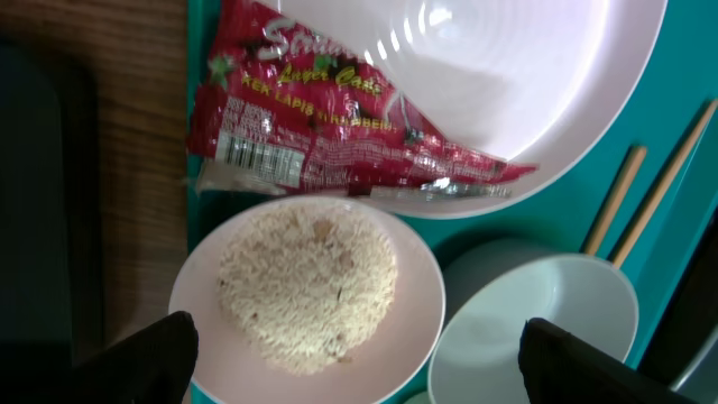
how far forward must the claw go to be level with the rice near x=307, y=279 3.2 in.
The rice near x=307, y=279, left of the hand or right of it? Looks like left.
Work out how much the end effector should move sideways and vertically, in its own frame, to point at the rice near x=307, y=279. The gripper should go 1.0 in left and 1.8 in down.
